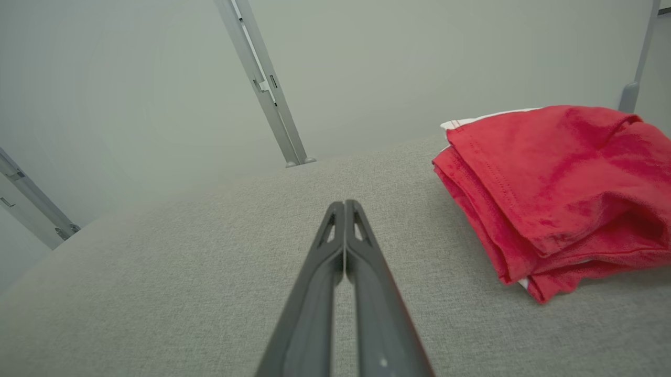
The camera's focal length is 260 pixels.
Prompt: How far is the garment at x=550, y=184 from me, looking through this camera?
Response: approx. 18.9cm

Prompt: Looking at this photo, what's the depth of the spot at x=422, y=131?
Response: approx. 77.5cm

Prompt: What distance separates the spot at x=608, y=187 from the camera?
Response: approx. 17.1cm

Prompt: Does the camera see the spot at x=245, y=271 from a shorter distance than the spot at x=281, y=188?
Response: yep

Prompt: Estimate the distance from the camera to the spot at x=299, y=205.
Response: approx. 35.5cm

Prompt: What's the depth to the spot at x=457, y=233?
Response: approx. 24.4cm

